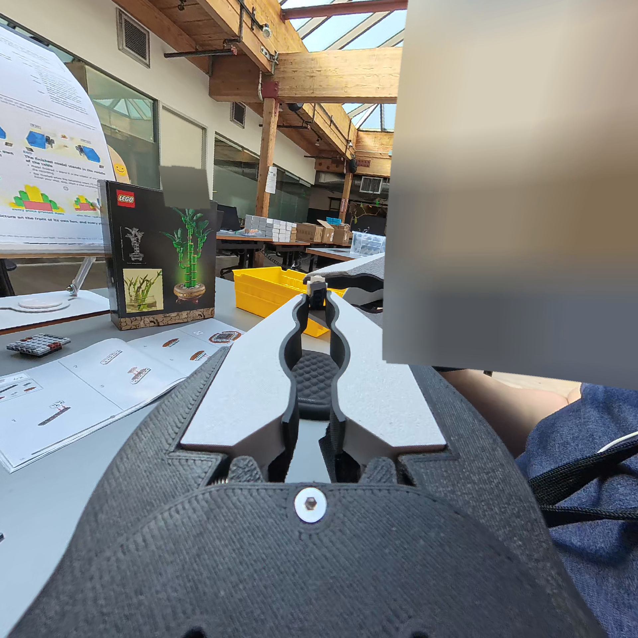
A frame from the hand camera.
**Question:** Which one is deeper in the image, the point at <353, 254> or the point at <475, 404>?
**Answer:** point at <353, 254>

**Question:** I'd like to know the distance between the point at <380, 100> and the point at <138, 434>. I need it in cm.
**Answer:** 513.0

**Question:** Camera distance of the point at <380, 100>, in cm?
**Answer:** 392.9

